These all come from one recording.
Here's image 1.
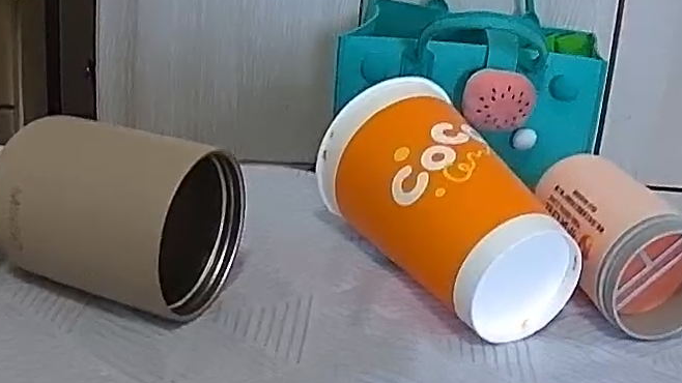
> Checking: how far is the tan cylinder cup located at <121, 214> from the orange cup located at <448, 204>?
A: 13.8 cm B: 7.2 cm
A
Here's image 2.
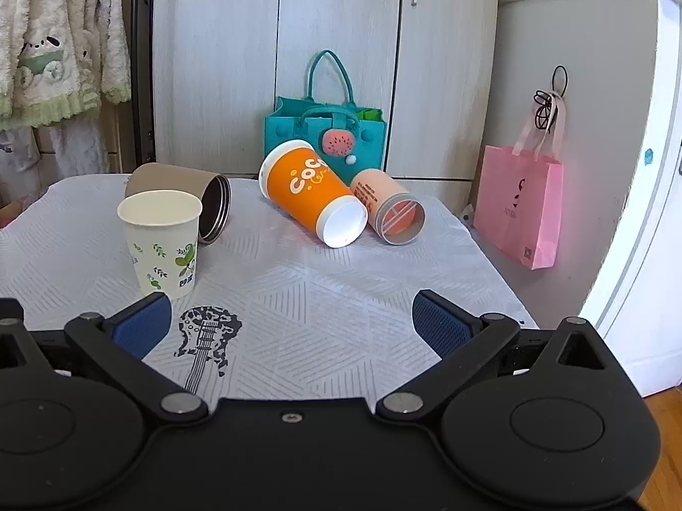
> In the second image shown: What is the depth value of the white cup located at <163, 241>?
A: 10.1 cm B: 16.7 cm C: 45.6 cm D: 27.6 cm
D
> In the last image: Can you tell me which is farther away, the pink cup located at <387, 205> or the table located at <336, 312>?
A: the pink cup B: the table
A
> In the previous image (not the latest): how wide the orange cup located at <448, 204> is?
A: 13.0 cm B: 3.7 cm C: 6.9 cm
C
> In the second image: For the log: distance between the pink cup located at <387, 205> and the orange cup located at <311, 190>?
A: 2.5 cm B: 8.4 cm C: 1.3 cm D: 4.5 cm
B
